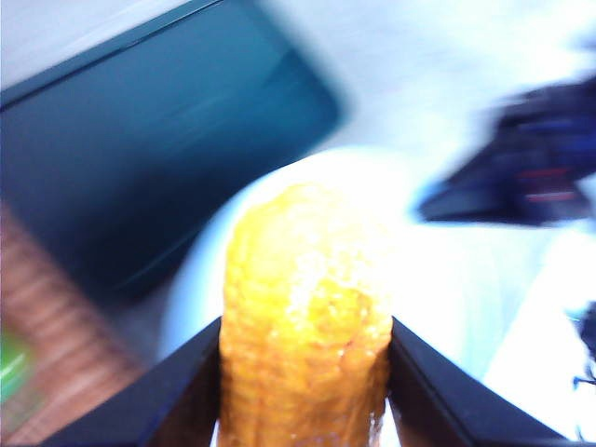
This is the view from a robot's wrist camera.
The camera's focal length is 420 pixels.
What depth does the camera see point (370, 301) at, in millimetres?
Around 90 millimetres.

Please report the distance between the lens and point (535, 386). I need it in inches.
Depth: 16.0 inches.

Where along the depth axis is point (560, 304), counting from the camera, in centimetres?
Around 44.8 centimetres.

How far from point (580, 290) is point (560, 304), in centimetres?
I'd say 4.0 centimetres.

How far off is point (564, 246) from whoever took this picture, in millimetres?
It's about 480 millimetres away.

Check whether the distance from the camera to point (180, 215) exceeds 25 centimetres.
Yep

